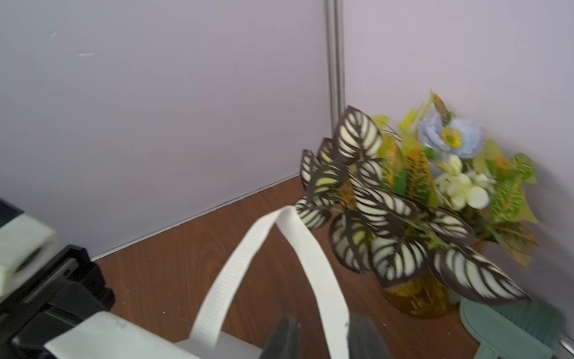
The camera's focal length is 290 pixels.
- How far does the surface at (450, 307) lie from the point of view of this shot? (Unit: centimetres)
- 42.1 centimetres
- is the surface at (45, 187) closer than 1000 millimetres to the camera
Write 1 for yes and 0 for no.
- 1
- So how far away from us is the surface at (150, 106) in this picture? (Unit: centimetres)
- 58.9 centimetres
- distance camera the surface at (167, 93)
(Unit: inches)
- 23.2 inches
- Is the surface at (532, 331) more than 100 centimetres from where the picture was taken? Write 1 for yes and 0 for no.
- 0
